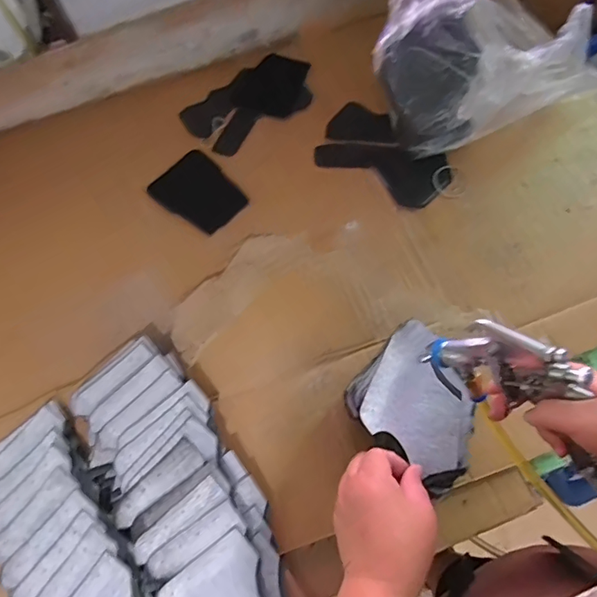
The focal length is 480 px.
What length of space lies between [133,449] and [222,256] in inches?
10.35

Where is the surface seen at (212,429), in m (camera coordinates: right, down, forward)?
(-0.094, 0.145, 0.529)

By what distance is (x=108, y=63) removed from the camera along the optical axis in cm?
65.4

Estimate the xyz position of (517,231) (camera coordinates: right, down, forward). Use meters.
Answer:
(0.289, -0.088, 0.633)

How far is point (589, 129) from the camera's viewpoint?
69.6 cm

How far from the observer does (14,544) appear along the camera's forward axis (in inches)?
19.58

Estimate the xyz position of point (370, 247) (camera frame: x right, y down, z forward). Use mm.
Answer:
(93, -66, 620)

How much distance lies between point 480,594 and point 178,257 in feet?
1.61

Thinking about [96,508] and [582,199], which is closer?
[96,508]

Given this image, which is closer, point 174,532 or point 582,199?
point 174,532

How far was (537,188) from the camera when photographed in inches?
25.70

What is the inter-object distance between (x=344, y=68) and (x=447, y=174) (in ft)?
0.80

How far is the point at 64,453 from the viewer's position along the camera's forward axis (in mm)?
524

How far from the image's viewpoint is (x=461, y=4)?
1.782 ft

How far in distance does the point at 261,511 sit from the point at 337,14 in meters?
0.74

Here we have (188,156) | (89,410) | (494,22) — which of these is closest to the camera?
(89,410)

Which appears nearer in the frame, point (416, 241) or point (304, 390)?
point (304, 390)

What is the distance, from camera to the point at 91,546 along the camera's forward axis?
0.49 metres

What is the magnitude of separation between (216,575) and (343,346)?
28.2 cm

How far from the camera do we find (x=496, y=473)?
0.53m

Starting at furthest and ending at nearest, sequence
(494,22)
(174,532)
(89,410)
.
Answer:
(494,22) > (89,410) > (174,532)

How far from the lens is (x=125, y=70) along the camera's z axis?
678 mm

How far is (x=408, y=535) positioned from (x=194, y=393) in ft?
0.92
